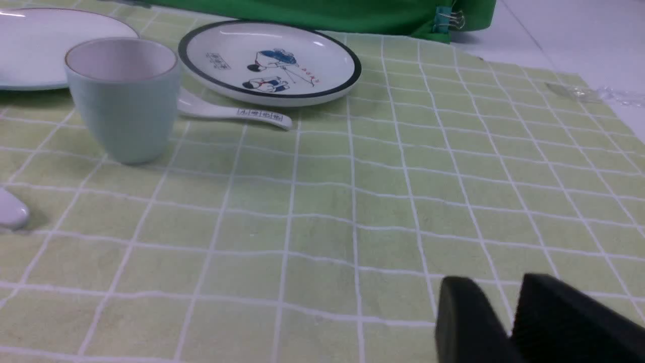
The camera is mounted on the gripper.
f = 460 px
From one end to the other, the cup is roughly 9.2 centimetres.
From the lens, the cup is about 34.5 centimetres away.
